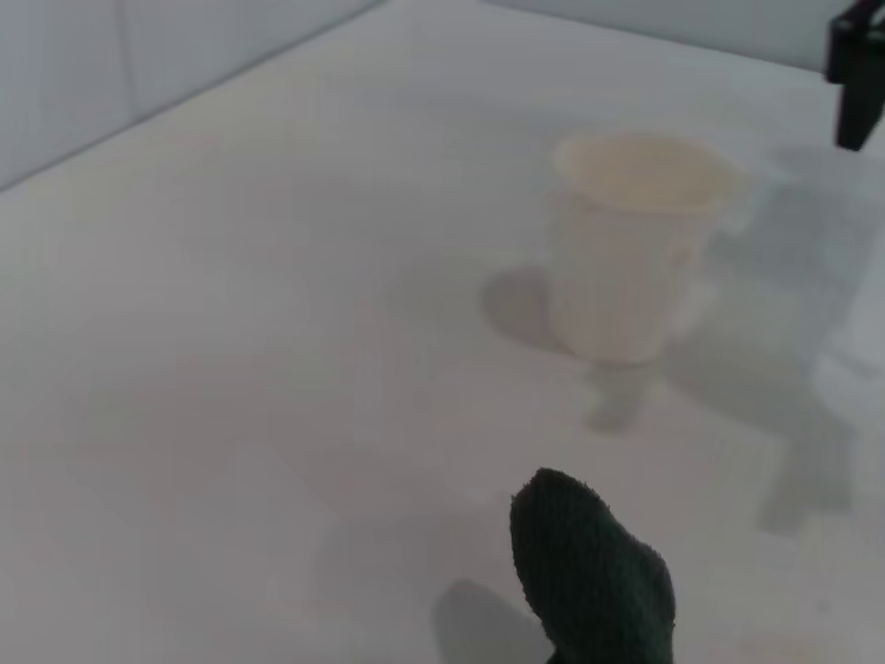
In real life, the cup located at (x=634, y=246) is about nine centimetres long.
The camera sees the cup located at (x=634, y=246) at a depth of thirty-one centimetres.
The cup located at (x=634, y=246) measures six centimetres across.
